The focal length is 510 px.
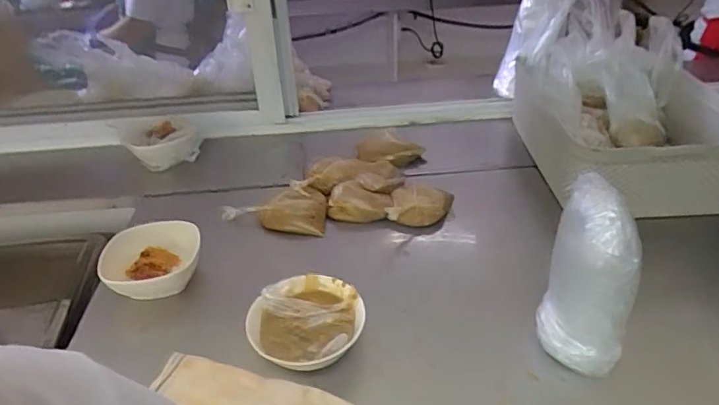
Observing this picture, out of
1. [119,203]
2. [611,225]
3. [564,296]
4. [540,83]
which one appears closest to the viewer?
[611,225]

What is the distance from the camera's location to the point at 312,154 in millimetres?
1135

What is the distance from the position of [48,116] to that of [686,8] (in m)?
2.55

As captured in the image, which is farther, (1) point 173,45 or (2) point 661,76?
(1) point 173,45

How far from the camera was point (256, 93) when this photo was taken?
3.630 ft

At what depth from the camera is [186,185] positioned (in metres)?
0.97

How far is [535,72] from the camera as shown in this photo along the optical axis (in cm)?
105.7

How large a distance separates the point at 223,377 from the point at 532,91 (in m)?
0.83

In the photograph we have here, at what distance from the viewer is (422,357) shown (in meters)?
0.61

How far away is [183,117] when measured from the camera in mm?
1061

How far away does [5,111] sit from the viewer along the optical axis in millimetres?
1092

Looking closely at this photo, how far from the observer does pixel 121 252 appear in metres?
0.76

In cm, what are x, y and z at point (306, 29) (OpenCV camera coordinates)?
(-24.0, -78.2, 232.4)

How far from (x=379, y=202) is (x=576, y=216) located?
0.39 metres

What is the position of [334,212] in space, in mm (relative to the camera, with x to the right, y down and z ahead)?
(-41, 16, 850)

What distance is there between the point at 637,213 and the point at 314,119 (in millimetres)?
649

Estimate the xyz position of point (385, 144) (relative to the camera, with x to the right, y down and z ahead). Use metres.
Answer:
(0.053, -0.118, 1.041)

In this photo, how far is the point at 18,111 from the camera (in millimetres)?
1103

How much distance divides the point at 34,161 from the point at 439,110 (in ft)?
2.83

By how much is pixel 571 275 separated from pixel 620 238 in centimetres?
8.7

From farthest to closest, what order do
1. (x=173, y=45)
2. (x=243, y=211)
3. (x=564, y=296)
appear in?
(x=173, y=45)
(x=243, y=211)
(x=564, y=296)

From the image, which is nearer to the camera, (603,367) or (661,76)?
(603,367)

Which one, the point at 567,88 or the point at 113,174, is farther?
the point at 113,174
